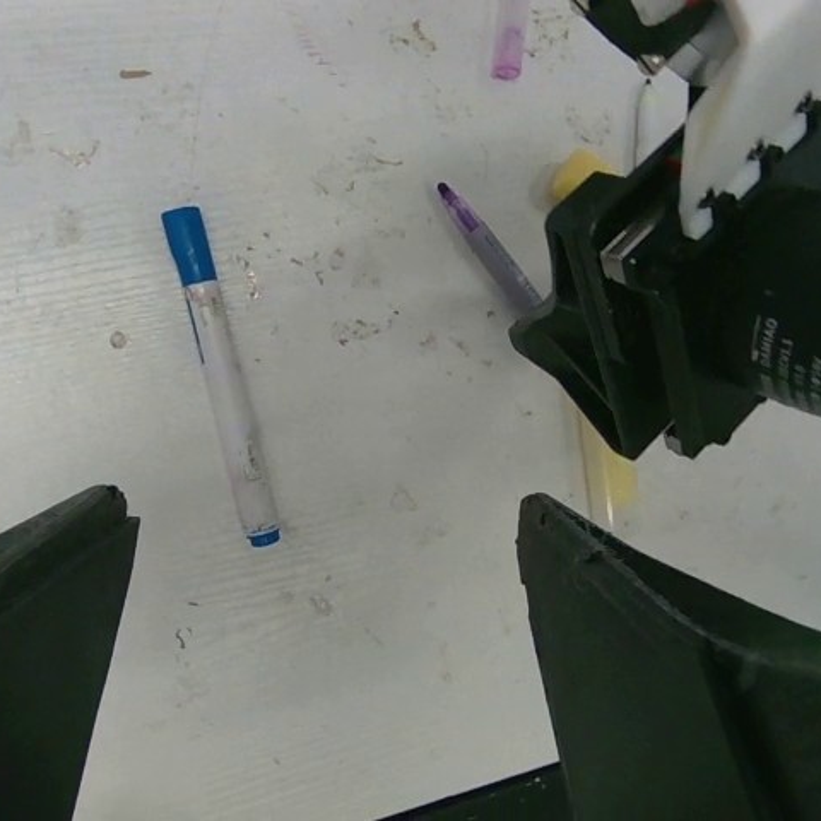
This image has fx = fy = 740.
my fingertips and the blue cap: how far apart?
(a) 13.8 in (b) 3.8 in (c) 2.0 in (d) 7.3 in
d
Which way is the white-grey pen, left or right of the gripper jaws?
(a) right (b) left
b
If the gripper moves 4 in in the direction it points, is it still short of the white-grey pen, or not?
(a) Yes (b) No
a
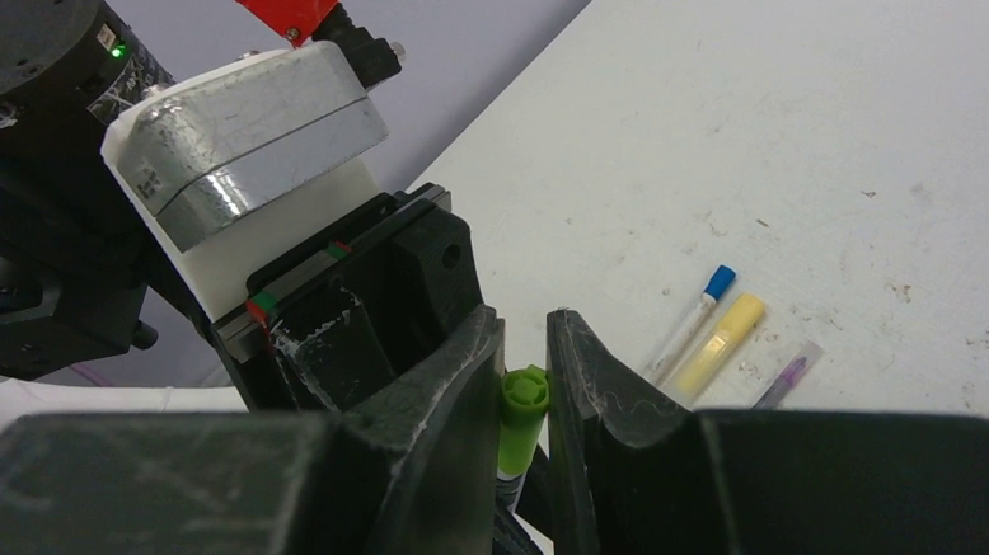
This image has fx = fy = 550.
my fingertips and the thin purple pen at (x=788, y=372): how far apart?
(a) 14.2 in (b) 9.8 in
a
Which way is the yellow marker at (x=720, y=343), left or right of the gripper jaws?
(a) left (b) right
b
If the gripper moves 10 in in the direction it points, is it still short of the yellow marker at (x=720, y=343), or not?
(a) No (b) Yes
a
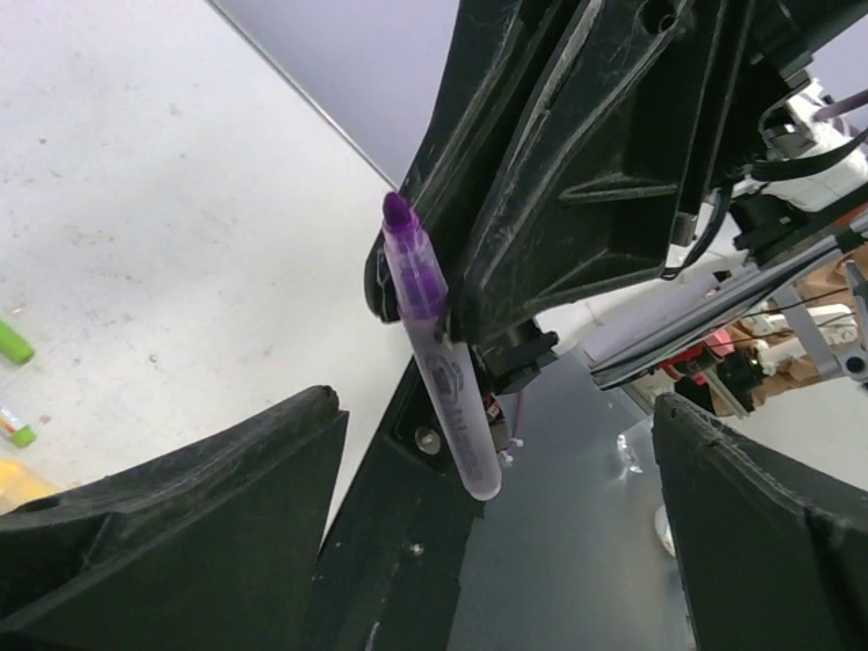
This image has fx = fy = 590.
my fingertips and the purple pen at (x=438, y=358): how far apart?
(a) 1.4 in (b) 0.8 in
a
